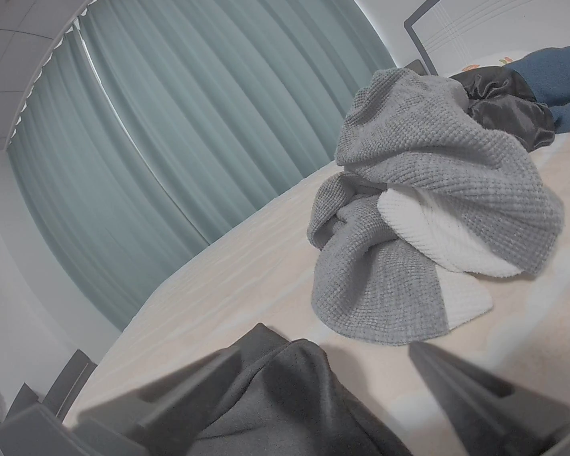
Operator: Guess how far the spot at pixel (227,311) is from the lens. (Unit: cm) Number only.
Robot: 26.0
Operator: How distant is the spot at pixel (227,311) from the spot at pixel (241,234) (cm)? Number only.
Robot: 46.0
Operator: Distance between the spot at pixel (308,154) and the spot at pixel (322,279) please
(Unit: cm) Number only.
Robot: 123.6
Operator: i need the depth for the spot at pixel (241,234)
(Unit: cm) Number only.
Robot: 70.7
